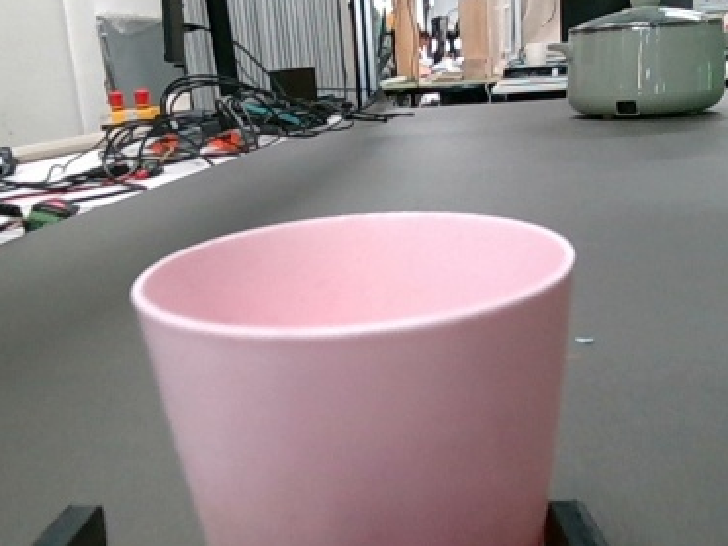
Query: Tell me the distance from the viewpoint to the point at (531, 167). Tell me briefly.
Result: Looks like 766 millimetres.
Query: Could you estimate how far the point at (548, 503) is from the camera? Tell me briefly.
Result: Around 149 millimetres.
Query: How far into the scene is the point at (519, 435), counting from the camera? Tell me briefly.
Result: Roughly 113 millimetres from the viewpoint.
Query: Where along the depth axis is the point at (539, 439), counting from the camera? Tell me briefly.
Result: 119 millimetres, roughly.
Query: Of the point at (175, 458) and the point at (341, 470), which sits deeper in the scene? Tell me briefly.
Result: Farther: the point at (175, 458)
